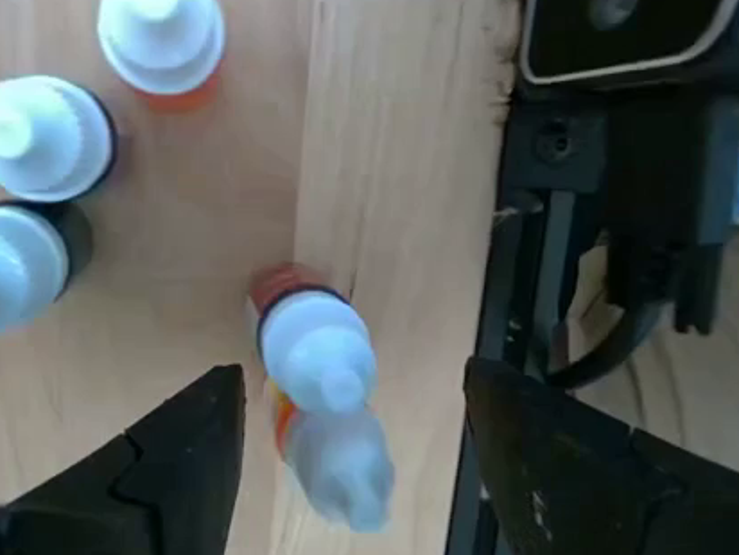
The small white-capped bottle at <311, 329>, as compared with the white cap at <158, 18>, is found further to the right in the image.
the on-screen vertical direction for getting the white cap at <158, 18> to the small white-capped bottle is down
